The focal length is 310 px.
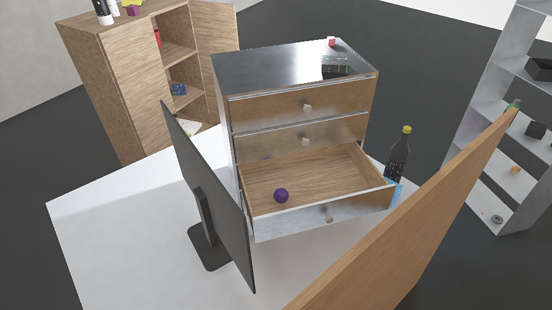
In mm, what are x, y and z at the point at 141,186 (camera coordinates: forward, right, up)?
(1406, -609, -143)

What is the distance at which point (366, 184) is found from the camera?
1187 millimetres

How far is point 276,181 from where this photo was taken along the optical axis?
47.58 inches

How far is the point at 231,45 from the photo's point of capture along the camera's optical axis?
183.2cm

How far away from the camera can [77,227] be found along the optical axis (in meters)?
1.243

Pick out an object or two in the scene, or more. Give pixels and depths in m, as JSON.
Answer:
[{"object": "box", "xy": [335, 64], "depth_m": 0.993}, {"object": "monitor", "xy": [212, 210], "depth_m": 0.994}, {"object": "ball", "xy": [281, 195], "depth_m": 1.086}, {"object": "bottle", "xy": [398, 157], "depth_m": 1.257}]

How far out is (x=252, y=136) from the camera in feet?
3.348

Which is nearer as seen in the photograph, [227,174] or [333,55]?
[333,55]

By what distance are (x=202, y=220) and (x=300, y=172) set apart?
0.417 meters

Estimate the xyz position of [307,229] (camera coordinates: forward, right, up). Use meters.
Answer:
(1.034, 0.105, -0.247)

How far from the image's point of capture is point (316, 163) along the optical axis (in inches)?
50.31

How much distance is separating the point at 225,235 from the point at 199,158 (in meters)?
0.278

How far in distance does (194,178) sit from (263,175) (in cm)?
28.8

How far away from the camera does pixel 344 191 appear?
116.1cm

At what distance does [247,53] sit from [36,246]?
5.999ft

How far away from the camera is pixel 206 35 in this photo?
1.855 m

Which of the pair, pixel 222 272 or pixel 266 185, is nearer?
pixel 222 272
